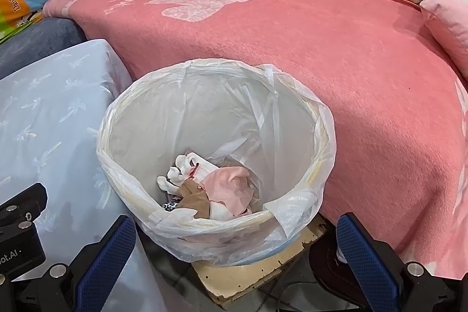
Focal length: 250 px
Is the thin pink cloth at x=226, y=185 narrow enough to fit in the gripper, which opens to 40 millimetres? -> no
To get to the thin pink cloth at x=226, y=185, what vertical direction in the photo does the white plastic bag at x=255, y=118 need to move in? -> down
